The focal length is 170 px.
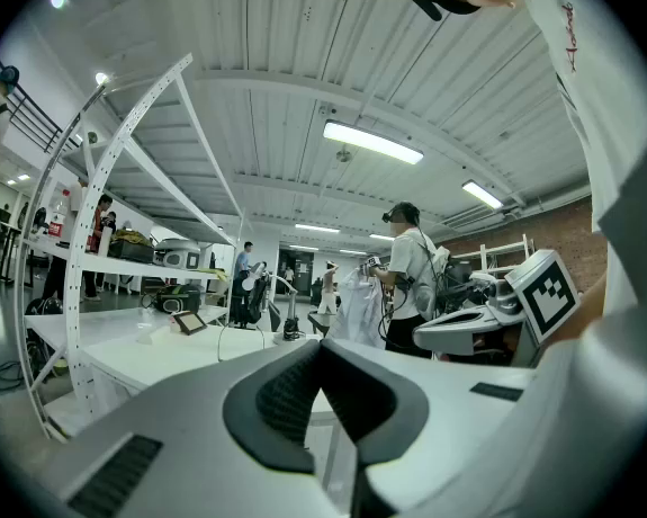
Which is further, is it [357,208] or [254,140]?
[357,208]

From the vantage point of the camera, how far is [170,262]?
3.538 feet

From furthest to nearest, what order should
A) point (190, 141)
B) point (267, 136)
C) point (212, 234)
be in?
1. point (267, 136)
2. point (212, 234)
3. point (190, 141)

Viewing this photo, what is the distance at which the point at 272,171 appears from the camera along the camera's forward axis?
276.0 centimetres

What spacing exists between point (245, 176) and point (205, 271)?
216.5cm

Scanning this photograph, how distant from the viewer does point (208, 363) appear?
0.418 m

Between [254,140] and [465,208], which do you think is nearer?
[254,140]

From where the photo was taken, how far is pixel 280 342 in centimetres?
68.8

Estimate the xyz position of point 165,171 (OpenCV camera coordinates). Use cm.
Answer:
(-140.8, -76.9, 106.2)

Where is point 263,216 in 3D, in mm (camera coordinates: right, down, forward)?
(-1699, -1201, 4579)

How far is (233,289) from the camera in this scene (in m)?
2.968

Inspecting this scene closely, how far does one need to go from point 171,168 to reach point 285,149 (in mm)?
1644

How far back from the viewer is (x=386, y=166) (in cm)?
243.6

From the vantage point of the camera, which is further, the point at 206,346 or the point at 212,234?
the point at 212,234

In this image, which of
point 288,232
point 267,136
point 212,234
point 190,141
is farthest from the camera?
point 288,232

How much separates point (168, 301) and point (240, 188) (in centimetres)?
293.7

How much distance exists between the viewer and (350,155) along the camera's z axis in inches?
70.14

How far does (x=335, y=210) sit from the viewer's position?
13.575ft

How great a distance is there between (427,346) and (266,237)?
5.177 m

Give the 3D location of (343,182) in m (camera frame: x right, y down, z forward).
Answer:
(0.390, -1.434, 3.017)

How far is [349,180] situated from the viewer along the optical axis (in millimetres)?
2931

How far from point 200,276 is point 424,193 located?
3.851 m

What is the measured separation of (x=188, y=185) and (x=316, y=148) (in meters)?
1.752
